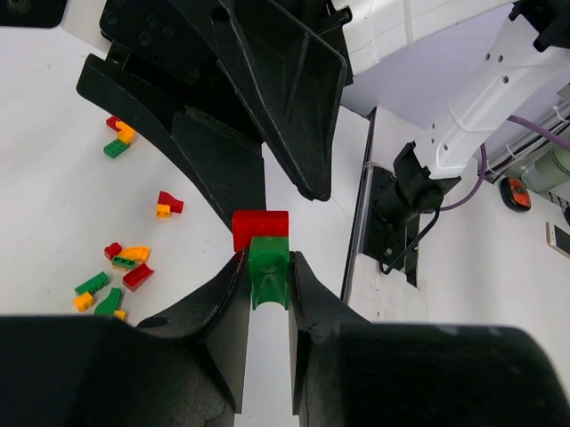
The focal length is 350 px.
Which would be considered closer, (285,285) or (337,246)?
(285,285)

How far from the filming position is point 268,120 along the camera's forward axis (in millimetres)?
133

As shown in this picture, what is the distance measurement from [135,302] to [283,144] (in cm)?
32.2

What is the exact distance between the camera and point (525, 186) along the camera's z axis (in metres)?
0.846

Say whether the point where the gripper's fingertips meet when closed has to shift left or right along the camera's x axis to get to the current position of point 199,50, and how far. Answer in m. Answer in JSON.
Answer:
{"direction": "left", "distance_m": 0.035}

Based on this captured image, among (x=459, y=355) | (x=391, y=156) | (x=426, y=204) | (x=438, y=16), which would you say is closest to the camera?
(x=459, y=355)

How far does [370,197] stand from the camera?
59.8 cm

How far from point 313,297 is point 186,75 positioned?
0.448ft

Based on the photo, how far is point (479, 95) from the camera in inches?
14.59

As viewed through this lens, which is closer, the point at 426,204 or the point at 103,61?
the point at 103,61

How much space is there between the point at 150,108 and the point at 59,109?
40.0 cm

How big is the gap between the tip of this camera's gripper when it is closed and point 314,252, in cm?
36.4

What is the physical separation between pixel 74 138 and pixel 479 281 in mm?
683

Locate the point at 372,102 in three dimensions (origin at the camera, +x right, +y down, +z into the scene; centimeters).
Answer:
(19.5, -24.8, 76.2)

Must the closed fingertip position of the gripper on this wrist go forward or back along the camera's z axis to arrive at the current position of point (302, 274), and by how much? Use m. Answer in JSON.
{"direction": "back", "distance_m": 0.036}

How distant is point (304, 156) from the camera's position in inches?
5.33

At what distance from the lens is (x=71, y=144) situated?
1.477 ft

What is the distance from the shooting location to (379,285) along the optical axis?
51.5 cm

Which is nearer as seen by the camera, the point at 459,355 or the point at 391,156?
the point at 459,355

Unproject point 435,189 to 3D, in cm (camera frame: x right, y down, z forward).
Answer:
(21.0, -3.7, 47.9)

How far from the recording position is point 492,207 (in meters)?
0.747

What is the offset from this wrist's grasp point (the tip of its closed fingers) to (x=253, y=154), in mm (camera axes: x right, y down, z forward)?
(-11, -52, 48)

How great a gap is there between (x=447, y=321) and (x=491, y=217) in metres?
0.304

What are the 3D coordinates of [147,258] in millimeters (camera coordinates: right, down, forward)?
(-160, 50, 408)

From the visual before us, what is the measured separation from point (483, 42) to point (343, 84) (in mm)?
616

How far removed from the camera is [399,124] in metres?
0.762

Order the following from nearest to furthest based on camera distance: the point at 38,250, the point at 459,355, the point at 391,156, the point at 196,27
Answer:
the point at 459,355, the point at 196,27, the point at 38,250, the point at 391,156
